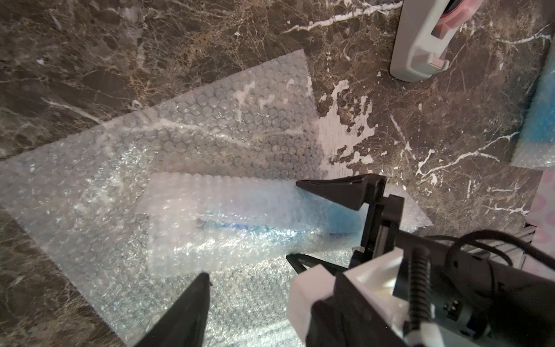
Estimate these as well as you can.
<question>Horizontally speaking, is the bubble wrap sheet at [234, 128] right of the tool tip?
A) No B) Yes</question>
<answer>A</answer>
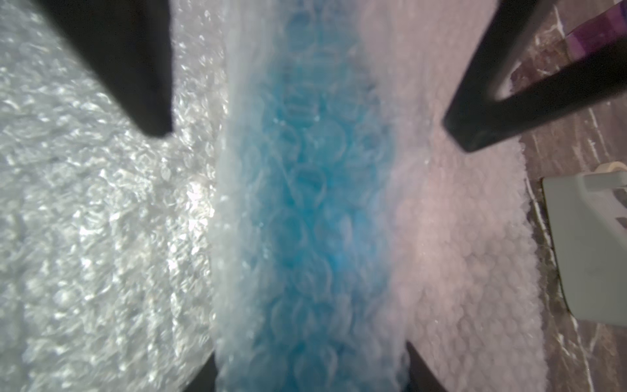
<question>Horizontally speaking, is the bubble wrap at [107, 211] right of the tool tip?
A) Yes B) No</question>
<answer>B</answer>
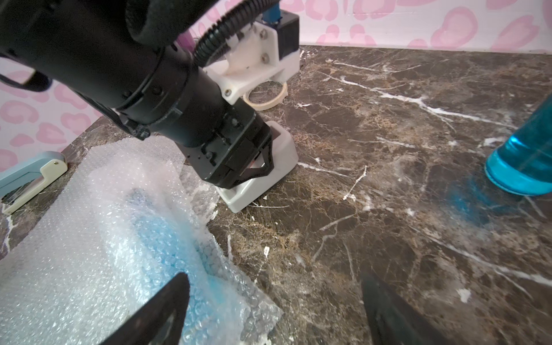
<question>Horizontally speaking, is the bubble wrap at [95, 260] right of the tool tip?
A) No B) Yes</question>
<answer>A</answer>
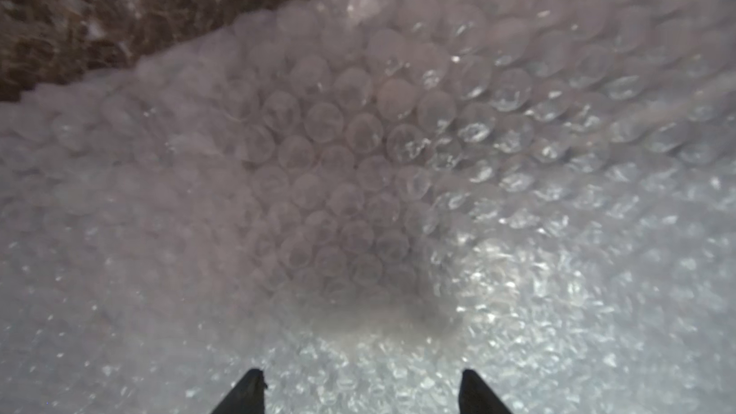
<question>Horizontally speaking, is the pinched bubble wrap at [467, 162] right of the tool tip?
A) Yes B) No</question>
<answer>A</answer>
